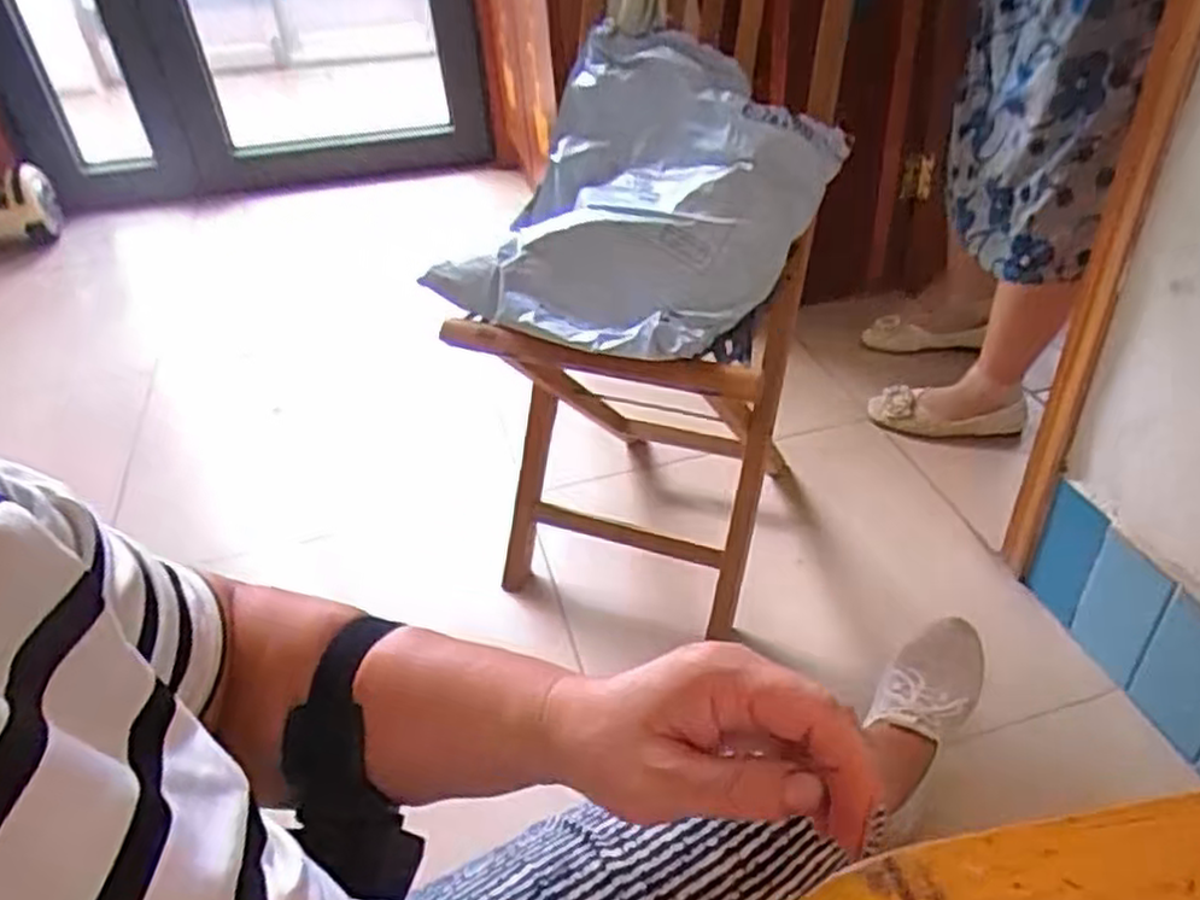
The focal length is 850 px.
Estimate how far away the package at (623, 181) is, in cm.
97.8
